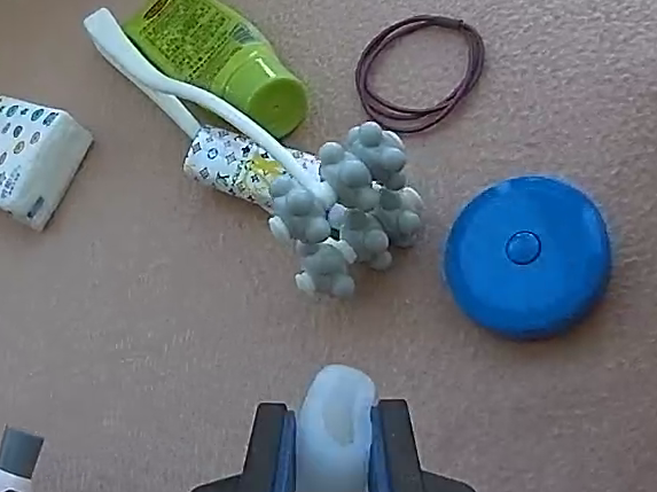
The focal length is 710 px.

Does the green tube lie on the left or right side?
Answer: left
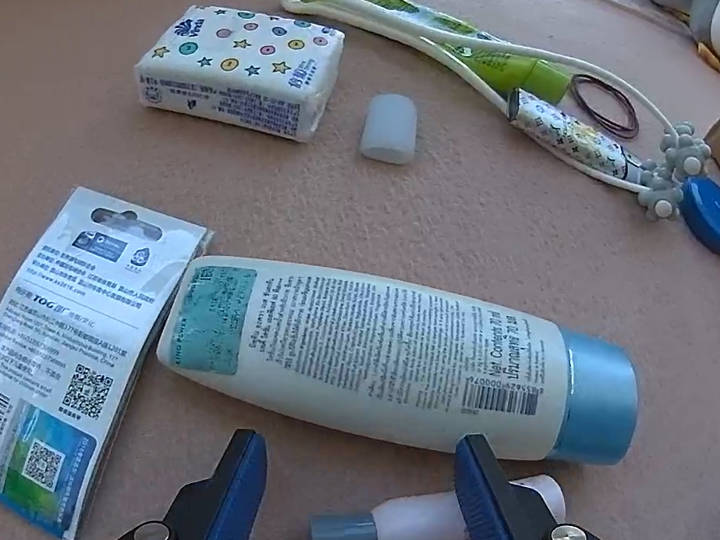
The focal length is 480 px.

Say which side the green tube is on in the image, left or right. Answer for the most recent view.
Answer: right
